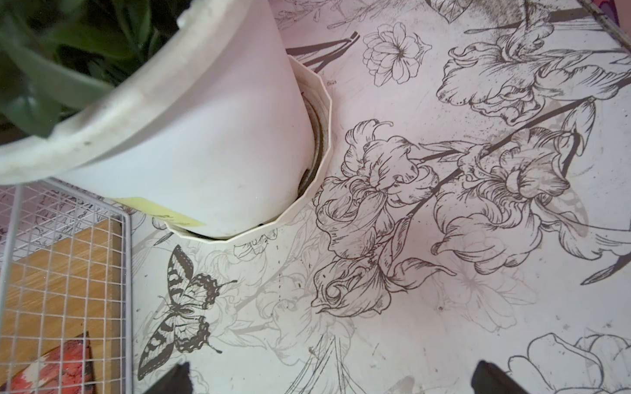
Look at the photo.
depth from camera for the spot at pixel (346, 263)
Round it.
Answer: 8 in.
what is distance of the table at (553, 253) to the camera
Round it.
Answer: 7 in.
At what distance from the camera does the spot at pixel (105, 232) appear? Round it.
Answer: 10 in.
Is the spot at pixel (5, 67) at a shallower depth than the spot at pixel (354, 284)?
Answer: Yes.
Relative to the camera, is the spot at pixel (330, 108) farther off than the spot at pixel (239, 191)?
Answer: Yes.
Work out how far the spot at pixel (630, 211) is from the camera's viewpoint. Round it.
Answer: 6 in.
